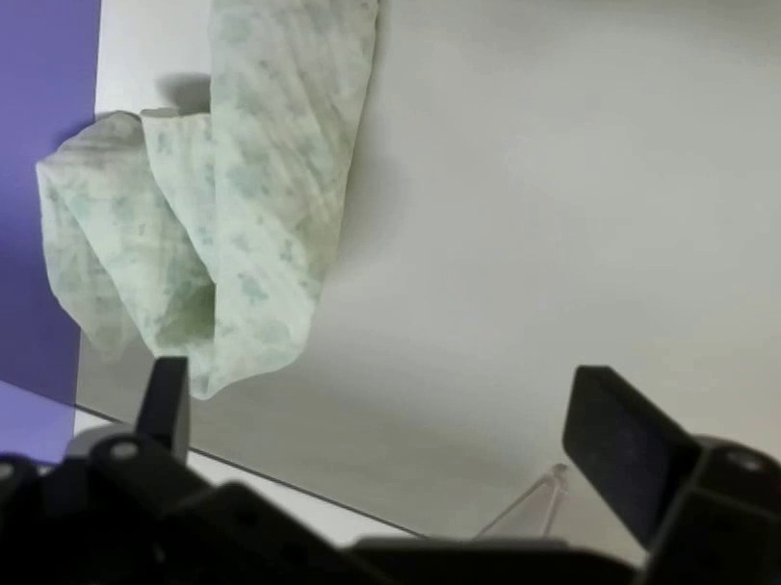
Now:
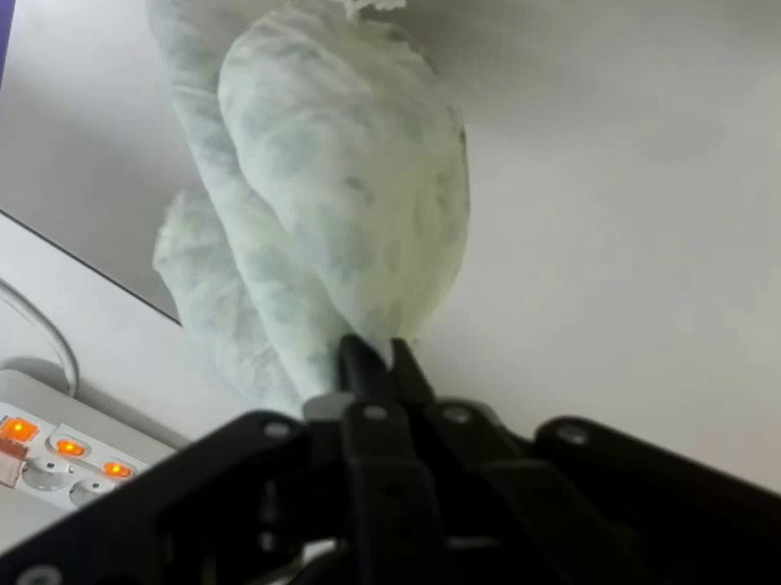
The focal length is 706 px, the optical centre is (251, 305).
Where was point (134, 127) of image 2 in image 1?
hidden
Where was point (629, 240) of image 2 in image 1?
out of view
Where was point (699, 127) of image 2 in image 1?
out of view
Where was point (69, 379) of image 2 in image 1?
hidden
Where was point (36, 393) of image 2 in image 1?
out of view
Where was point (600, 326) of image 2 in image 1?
out of view
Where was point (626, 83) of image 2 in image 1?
out of view
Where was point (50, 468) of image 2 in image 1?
out of view
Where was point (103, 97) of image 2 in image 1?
hidden
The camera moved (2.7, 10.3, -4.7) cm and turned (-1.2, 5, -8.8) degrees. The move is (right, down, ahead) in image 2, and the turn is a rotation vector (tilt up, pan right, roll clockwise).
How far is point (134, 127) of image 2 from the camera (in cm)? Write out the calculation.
Same point in image 1: hidden, so can't triangulate
Depth by eye ≈ 44.2 cm
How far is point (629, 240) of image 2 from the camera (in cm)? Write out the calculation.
Same point in image 1: out of view, so can't triangulate
Depth by eye ≈ 51.3 cm
